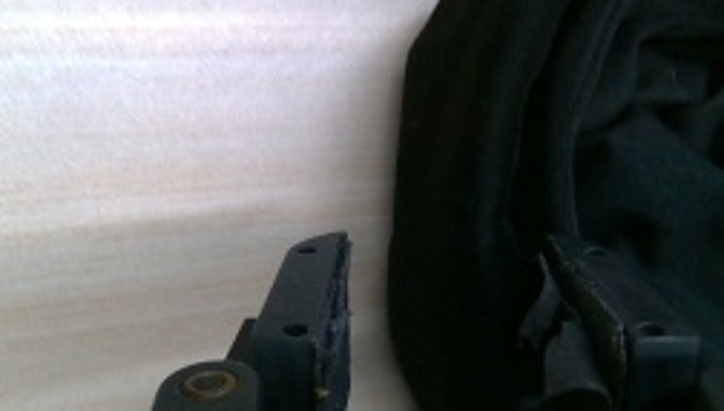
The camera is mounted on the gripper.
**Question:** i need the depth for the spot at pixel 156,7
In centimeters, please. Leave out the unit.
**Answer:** 14.7

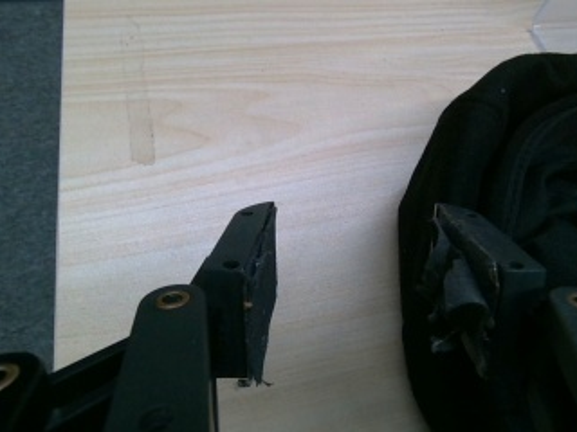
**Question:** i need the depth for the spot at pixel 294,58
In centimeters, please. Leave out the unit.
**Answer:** 20.3

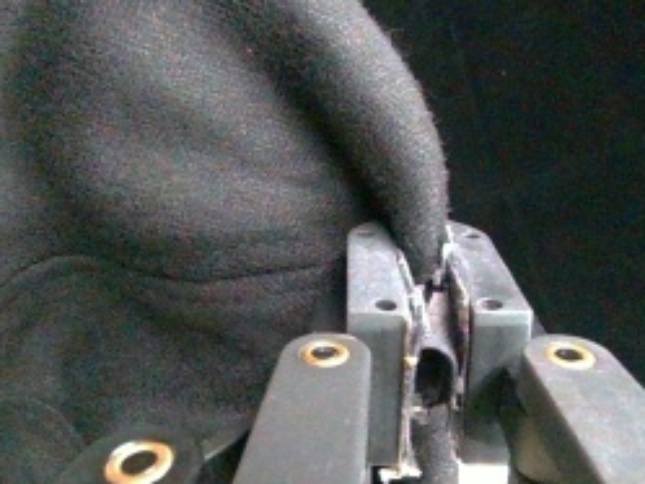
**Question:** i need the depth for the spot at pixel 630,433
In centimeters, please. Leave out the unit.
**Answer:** 5.7

